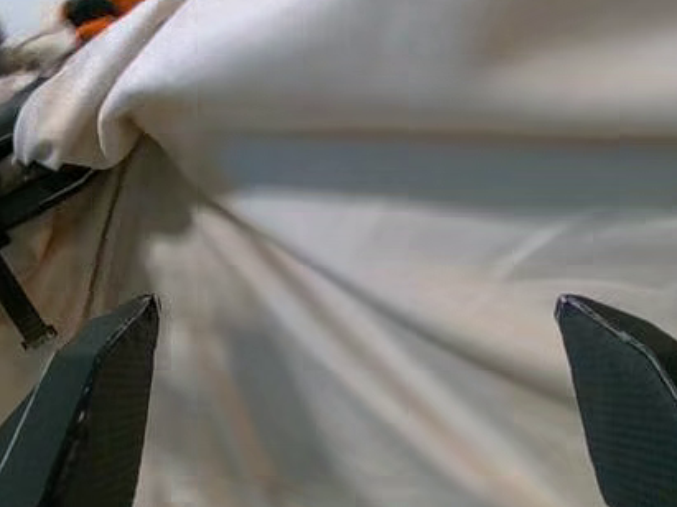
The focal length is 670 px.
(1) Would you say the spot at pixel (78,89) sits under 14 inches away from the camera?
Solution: yes
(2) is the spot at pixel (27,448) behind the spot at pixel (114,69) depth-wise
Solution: no
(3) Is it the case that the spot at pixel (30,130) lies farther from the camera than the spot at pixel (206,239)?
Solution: no
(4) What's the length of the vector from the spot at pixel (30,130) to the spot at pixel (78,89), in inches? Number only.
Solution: 0.6
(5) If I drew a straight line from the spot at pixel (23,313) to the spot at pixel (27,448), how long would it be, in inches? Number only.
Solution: 5.6
